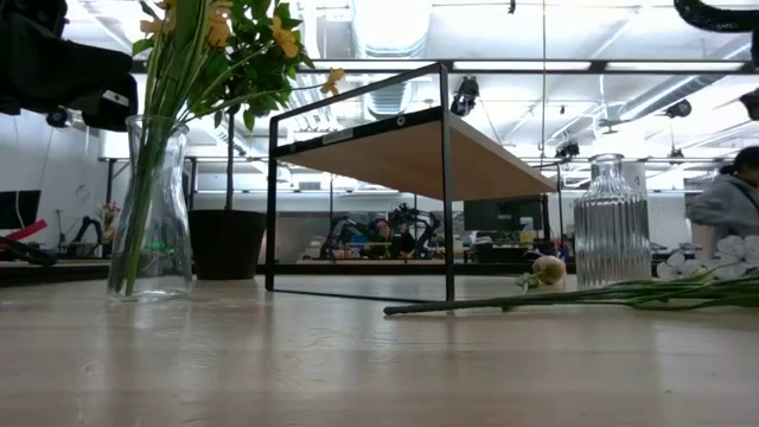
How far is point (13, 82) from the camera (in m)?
0.29
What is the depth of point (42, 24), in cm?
34.8
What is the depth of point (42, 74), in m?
0.31
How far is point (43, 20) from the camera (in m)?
0.35
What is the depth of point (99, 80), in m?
0.32
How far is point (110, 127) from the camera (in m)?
0.40
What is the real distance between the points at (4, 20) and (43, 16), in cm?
3.2
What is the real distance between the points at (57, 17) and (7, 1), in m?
0.04
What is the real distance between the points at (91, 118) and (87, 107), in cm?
4.4
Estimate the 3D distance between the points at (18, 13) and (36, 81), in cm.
7.6
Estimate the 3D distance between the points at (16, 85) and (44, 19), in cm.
9.5
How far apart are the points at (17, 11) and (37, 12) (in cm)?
1.6
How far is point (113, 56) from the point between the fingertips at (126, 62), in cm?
0.9
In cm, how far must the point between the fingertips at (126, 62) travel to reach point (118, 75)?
1.4
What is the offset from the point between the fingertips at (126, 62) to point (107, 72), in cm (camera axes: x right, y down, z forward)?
-1.3, 1.0, -0.4
